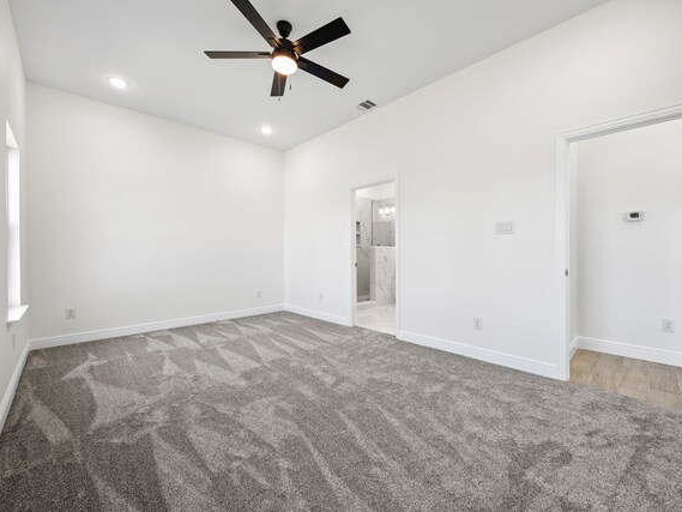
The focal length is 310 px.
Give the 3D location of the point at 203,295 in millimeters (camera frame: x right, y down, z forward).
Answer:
(-2140, 620, 4946)

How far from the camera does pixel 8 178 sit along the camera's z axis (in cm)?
298

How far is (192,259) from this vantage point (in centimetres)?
485

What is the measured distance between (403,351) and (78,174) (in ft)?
14.6

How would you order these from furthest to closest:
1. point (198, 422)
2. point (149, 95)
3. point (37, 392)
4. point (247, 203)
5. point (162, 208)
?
point (247, 203), point (162, 208), point (149, 95), point (37, 392), point (198, 422)

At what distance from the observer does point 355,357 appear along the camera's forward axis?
321 cm

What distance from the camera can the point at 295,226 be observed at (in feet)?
18.5

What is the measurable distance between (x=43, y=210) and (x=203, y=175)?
1886 mm

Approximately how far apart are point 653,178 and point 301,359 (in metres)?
4.03

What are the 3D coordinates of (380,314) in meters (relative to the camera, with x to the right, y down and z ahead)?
(0.72, 1.05, 5.44)

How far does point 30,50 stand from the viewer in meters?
3.08

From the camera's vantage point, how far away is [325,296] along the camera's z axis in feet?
16.4

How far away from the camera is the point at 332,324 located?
4.69 meters

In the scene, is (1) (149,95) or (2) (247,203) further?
(2) (247,203)

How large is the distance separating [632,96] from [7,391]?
16.6ft

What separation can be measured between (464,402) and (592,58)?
9.43 ft

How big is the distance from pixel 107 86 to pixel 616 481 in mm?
5547

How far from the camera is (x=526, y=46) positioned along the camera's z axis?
268cm

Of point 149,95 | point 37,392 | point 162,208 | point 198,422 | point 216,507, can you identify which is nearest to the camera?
point 216,507

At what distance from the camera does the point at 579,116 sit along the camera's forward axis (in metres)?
2.41

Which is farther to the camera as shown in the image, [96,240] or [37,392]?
[96,240]

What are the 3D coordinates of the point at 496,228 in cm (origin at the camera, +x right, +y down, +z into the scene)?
(154, -27, 293)

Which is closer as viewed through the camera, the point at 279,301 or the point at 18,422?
the point at 18,422
